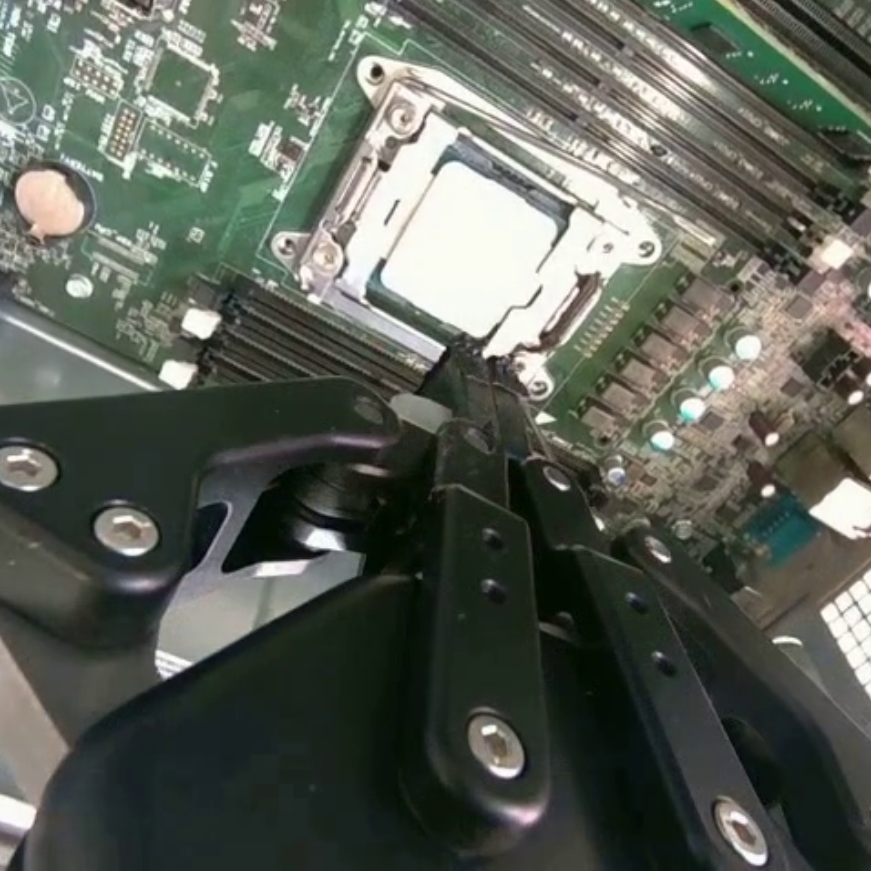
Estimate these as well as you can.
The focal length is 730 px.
The cpu at (471,245) is approximately 4.3 cm in width.
The z-distance from the camera to the cpu at (471,245) is 21.1 cm.
